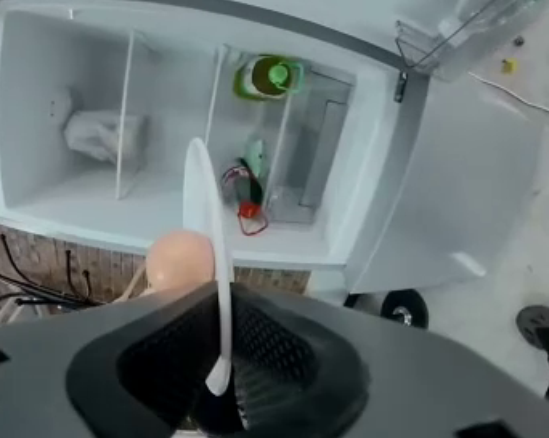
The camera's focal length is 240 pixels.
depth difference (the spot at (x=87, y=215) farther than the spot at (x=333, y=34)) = 0.151 m.
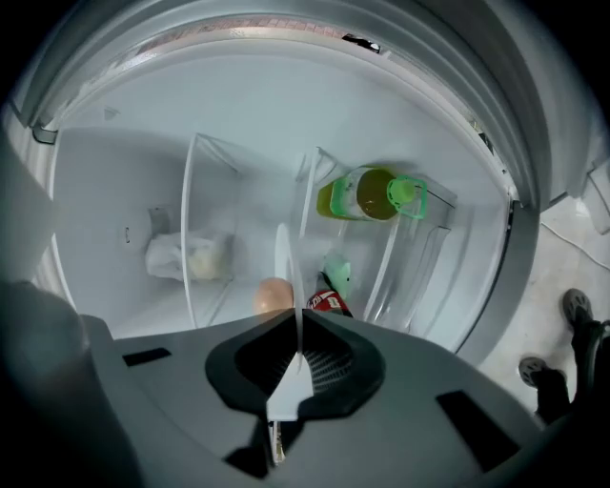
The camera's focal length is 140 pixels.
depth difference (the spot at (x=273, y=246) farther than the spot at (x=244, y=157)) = 0.225 m.
